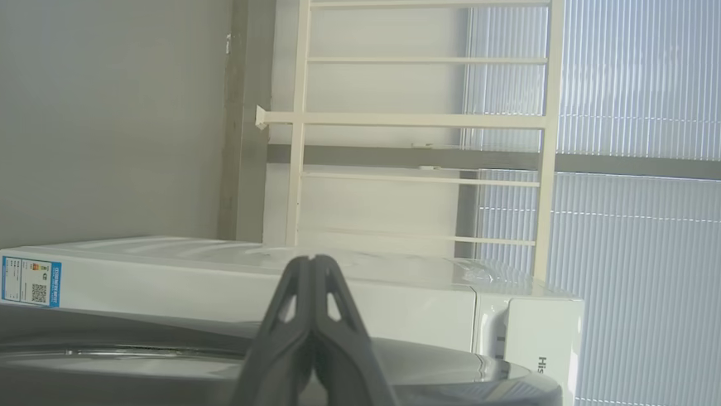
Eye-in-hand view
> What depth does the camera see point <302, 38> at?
~107.3 cm
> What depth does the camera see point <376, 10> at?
~106.0 cm
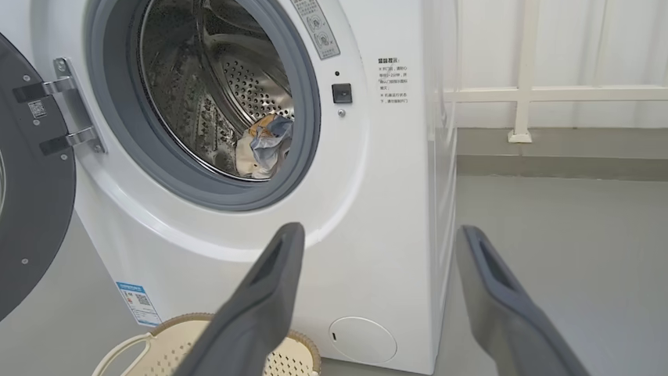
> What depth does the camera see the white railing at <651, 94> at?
~95.5 cm
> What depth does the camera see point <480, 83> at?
~111.7 cm
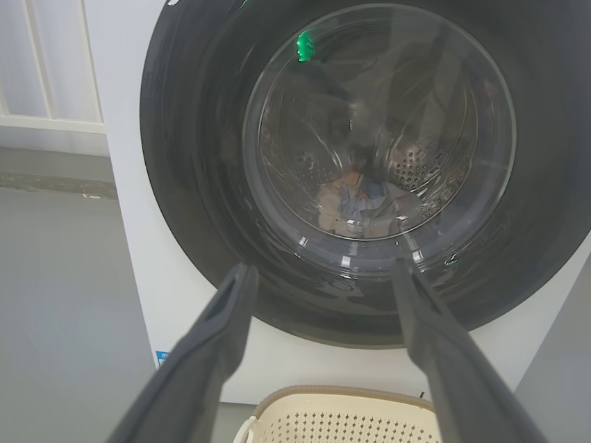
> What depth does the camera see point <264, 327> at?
~49.0 cm
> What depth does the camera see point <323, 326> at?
~42.6 cm
